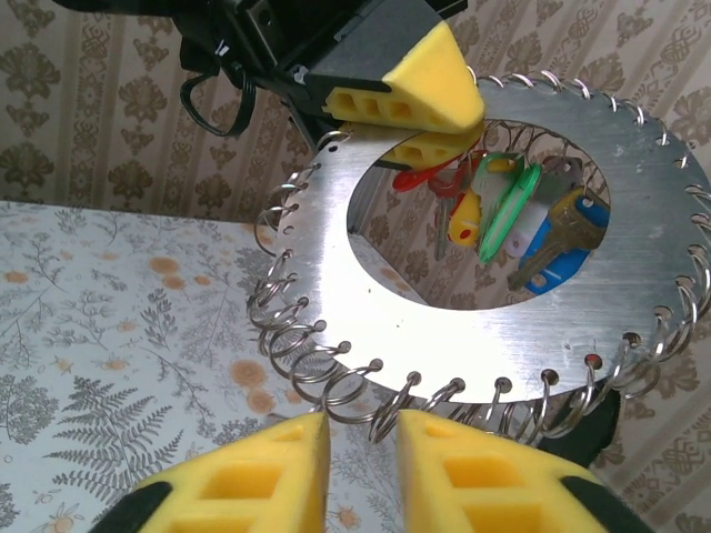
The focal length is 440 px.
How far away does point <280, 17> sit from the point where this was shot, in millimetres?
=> 183
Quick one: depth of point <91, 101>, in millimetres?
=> 634
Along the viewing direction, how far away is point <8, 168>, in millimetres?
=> 628
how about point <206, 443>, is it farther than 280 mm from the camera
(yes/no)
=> Yes.
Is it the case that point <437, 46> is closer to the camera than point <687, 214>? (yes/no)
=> No.
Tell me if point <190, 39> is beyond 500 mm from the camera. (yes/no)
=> No.
